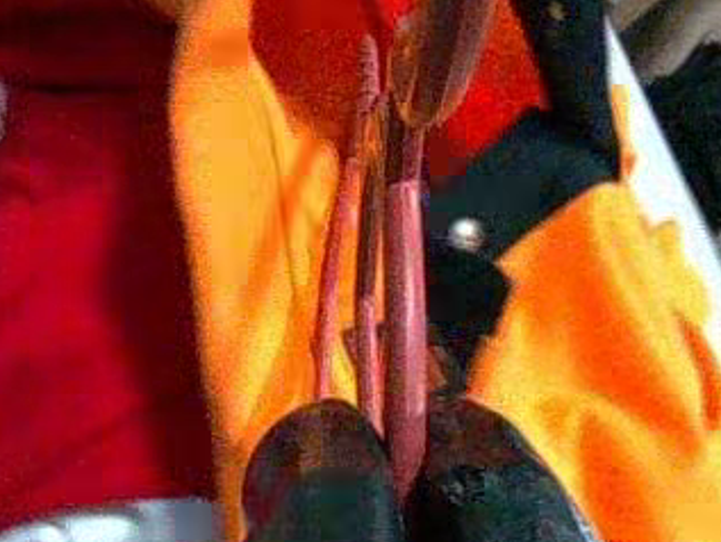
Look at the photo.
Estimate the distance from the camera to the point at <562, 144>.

Approximately 261 mm.

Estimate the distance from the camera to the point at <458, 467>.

Approximately 76 mm.

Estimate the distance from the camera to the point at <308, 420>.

Approximately 86 mm.

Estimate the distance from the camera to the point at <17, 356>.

Approximately 261 mm.

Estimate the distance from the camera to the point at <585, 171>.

Approximately 270 mm.

